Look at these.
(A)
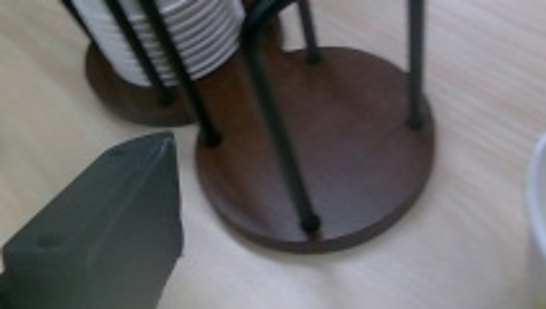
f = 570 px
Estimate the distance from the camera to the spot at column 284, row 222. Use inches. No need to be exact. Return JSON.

{"estimate_in": 9}

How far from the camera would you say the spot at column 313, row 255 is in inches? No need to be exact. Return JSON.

{"estimate_in": 9}

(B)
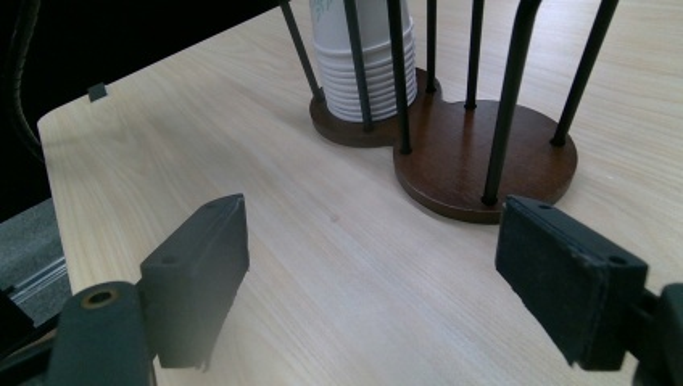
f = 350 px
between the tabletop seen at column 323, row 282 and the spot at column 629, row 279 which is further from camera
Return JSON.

{"estimate": "tabletop seen at column 323, row 282"}

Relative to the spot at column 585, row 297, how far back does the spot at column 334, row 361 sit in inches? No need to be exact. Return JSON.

{"estimate_in": 4}

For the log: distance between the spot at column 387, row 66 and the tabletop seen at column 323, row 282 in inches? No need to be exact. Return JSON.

{"estimate_in": 6}

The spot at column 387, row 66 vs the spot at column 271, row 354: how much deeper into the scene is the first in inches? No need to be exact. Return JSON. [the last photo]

{"estimate_in": 3}

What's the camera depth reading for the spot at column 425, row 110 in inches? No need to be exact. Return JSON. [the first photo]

{"estimate_in": 10}

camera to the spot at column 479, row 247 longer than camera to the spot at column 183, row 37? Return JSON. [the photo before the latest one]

{"estimate": false}

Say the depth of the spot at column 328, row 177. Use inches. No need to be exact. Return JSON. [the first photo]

{"estimate_in": 9}

